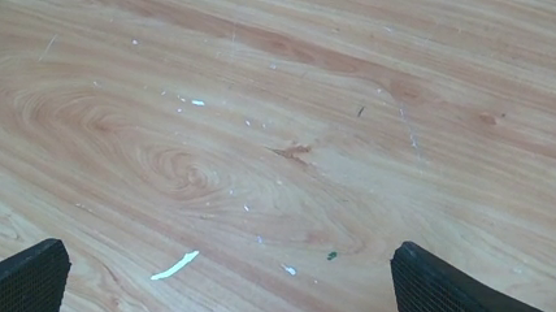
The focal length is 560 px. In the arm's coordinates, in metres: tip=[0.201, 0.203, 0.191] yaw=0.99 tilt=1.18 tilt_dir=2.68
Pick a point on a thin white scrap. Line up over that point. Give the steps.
Thin white scrap: pixel (187, 259)
Spot straight below the gripper: (326, 303)
Error right in the image ~ -0.084 m
Error up in the image ~ 0.028 m
Image right, in the arm's axes = (cos(yaw), sin(yaw)) = (cos(0.99), sin(0.99)) = (0.549, 0.836)
Image up, in the arm's axes = (-sin(yaw), cos(yaw)) = (-0.836, 0.549)
Move = error right * image right + error up * image up = -0.084 * (0.549, 0.836) + 0.028 * (-0.836, 0.549) = (-0.070, -0.055) m
Target = tip + move = (0.201, 0.203) + (-0.070, -0.055) = (0.131, 0.148) m
Distance to move = sqrt((-0.070)**2 + (-0.055)**2) = 0.089 m
Already lined up (within 0.02 m)? 0.089 >= 0.02, so no
